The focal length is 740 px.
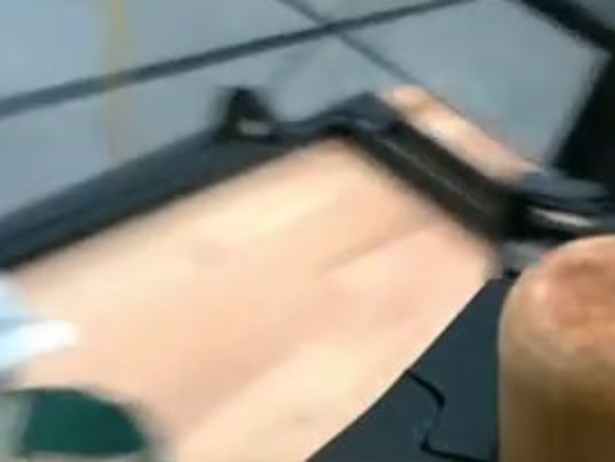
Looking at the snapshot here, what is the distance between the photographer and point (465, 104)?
9.199 ft

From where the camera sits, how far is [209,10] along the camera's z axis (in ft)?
9.085

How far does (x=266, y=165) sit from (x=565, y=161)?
0.496 m

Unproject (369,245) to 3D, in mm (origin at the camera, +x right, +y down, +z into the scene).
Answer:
(53, 12, 624)

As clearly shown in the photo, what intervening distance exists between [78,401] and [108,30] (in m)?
2.335

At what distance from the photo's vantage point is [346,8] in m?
3.137

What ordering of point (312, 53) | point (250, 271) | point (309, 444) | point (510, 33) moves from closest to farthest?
point (309, 444)
point (250, 271)
point (312, 53)
point (510, 33)

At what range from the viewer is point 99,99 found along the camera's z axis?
2.186 meters

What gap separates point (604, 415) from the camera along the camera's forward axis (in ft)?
0.183

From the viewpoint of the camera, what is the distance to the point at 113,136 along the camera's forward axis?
207.7cm

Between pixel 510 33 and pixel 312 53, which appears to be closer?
pixel 312 53

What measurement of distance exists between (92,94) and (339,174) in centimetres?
165.7

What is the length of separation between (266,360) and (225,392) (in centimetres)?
3.8

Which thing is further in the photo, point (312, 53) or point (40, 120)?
point (312, 53)

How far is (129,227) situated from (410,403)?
1.723ft

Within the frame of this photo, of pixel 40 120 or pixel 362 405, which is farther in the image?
pixel 40 120

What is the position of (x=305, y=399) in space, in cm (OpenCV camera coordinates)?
(0.1, 10.7, 49.6)

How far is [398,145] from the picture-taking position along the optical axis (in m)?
0.721

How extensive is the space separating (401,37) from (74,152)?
158.4 centimetres

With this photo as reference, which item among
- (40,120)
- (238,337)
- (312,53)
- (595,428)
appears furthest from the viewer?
(312,53)

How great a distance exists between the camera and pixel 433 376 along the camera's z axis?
74mm

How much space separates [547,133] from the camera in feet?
9.210

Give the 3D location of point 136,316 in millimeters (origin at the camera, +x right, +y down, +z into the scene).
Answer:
(-106, 54, 516)
